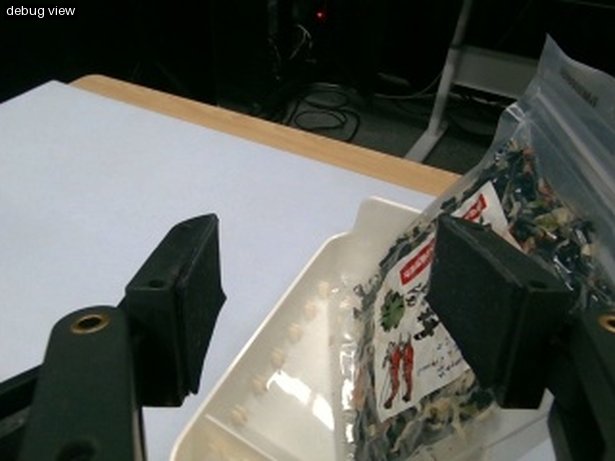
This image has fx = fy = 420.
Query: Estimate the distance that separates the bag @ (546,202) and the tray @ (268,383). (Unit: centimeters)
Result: 21.3
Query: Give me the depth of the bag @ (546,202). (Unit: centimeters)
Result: 20.1
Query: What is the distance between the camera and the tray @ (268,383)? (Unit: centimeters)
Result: 30.2
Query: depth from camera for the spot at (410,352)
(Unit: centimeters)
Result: 24.5
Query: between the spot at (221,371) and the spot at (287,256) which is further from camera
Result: spot at (287,256)
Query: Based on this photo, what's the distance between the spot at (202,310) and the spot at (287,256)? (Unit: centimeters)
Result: 32.0
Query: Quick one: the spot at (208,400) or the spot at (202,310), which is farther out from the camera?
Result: spot at (208,400)
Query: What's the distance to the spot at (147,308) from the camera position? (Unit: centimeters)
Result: 7.0
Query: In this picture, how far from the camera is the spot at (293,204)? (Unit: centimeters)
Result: 45.6
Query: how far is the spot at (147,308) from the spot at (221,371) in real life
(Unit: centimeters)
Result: 26.8
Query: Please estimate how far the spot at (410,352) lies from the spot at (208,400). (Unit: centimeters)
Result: 12.2
